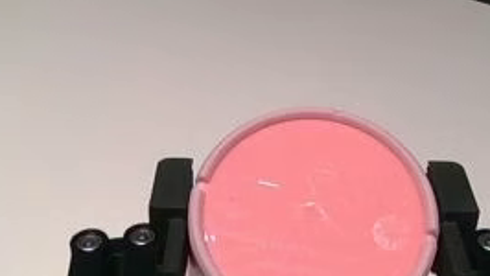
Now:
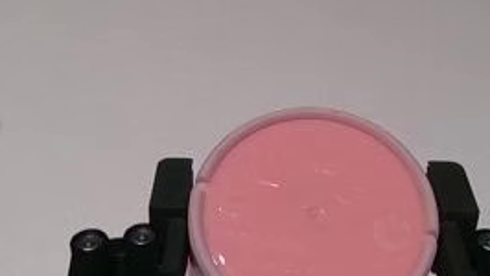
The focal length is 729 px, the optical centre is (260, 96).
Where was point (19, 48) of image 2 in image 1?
[6, 178]
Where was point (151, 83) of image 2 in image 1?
[125, 210]
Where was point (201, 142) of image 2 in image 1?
hidden
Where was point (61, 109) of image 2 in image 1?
[43, 235]
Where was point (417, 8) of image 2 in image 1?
hidden
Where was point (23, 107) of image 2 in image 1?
[8, 234]
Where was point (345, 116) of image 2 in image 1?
moved
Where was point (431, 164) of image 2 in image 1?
on the gripper
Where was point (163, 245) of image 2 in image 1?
on the gripper
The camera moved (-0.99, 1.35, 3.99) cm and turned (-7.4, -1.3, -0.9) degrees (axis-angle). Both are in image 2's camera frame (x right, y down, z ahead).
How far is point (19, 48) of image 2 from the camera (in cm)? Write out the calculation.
In image 1: (6, 178)
Lens distortion: small
Without the rotation = (6, 178) rotated by (7.4, 1.3, 0.9) degrees = (25, 79)
Disparity in y = 79 - 48 = 31 px
Pixels from centre = 79 - 96 = -17 px
Depth = (focal length * move down - pixels from centre * move ahead) / disparity = (729 * 1.35 - (-17) * 3.99) / 31 = (984.15 - (-67.83)) / 31 = 1051.98 / 31 = 33.9 cm
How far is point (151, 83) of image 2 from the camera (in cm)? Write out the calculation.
In image 1: (125, 210)
Lens distortion: small
Without the rotation = (125, 210) rotated by (7.4, 1.3, 0.9) degrees = (142, 113)
Disparity in y = 113 - 83 = 30 px
Pixels from centre = 113 - 96 = 17 px
Depth = (focal length * move down - pixels from centre * move ahead) / disparity = (729 * 1.35 - 17 * 3.99) / 30 = (984.15 - 67.83) / 30 = 916.32 / 30 = 30.5 cm
